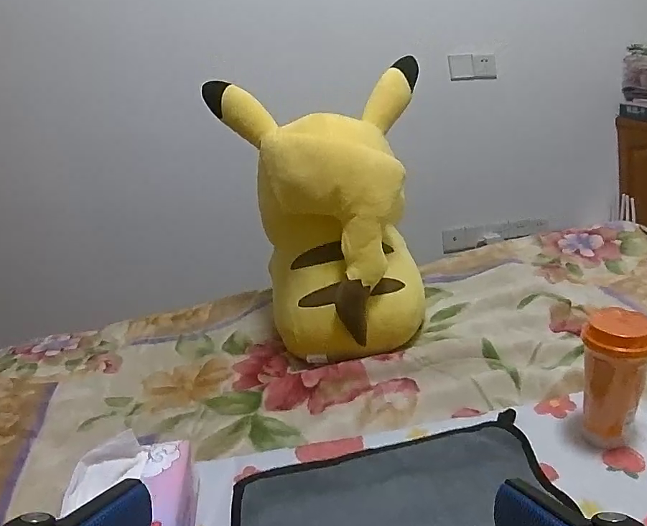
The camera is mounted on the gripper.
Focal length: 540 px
Of the two, the surface at (x=252, y=164) and the yellow plush near (x=344, y=223), the farther is the surface at (x=252, y=164).
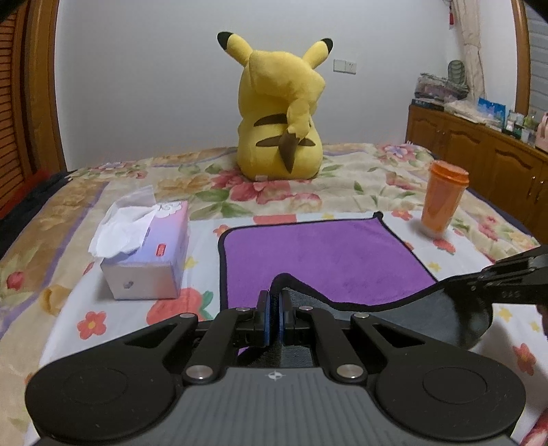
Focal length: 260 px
Of the two, the surface at (x=356, y=93) and the tissue box near (x=147, y=254), the farther is the surface at (x=356, y=93).
